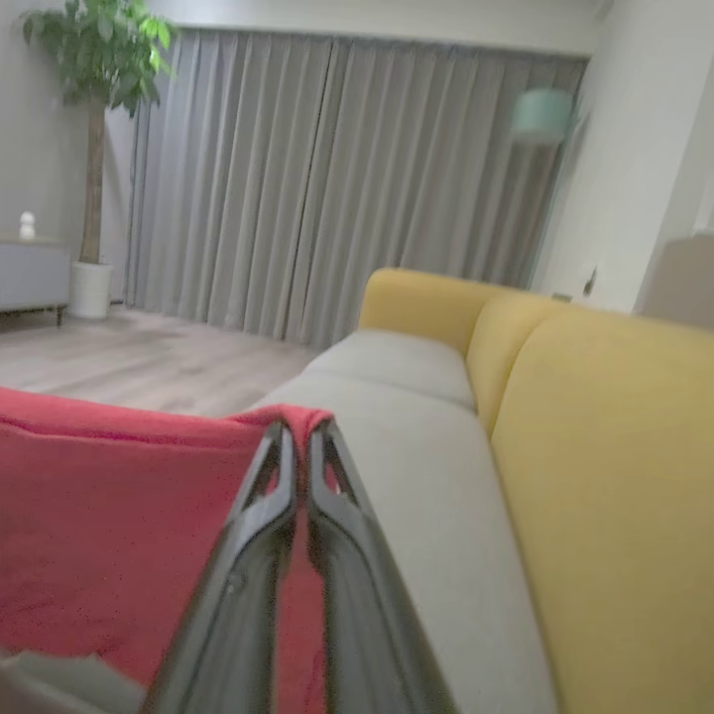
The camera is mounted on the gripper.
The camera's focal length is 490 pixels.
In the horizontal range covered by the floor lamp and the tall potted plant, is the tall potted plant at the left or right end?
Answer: left
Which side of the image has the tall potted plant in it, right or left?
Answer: left
